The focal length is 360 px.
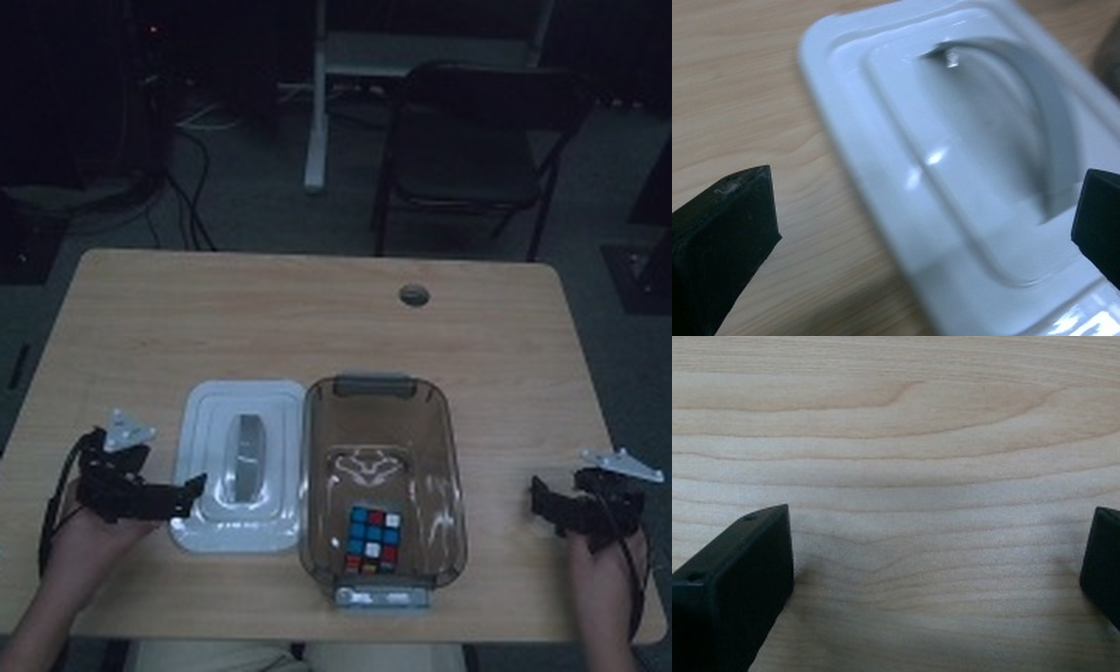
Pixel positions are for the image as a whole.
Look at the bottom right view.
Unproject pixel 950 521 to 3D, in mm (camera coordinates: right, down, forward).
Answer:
(17, 5, 110)

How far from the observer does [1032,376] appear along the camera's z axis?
139mm

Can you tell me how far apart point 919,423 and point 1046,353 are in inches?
2.48

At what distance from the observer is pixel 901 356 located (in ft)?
0.475

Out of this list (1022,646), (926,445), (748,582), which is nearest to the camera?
(748,582)

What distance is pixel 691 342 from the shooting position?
0.498 feet

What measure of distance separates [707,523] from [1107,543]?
11.0 centimetres

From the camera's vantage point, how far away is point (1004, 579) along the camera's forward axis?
0.101 metres

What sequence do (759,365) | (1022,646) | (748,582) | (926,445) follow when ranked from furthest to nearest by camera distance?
(759,365), (926,445), (1022,646), (748,582)

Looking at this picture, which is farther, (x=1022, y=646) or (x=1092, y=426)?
(x=1092, y=426)

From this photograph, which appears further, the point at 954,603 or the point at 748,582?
the point at 954,603

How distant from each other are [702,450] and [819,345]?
6.3cm

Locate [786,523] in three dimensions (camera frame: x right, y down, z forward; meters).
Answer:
(-0.026, 0.004, 0.085)

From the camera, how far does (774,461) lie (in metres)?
0.122

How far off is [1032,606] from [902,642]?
37 mm

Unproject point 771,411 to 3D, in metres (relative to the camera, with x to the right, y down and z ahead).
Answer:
(-0.045, -0.034, 0.132)

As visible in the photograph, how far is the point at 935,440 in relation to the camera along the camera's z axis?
12.5 centimetres

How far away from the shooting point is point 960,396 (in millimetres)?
134

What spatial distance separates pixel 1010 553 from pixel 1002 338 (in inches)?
3.72

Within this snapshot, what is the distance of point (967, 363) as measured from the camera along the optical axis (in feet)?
0.468

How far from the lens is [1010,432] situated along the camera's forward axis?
0.126 metres

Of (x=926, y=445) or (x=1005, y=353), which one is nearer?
(x=926, y=445)
